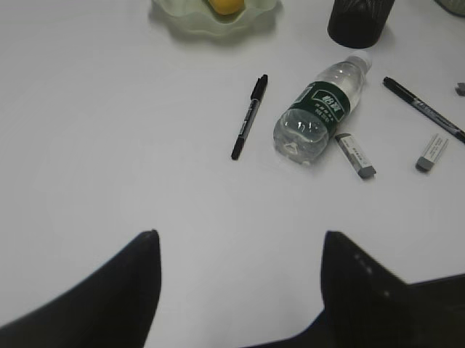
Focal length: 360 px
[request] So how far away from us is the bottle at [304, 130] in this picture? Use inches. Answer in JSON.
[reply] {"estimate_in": 14.9}
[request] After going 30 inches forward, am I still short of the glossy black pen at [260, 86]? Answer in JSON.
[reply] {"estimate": false}
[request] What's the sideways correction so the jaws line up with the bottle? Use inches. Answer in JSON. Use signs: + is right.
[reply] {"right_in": 2.8}
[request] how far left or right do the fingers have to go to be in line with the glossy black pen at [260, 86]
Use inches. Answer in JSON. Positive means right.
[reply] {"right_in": 1.2}
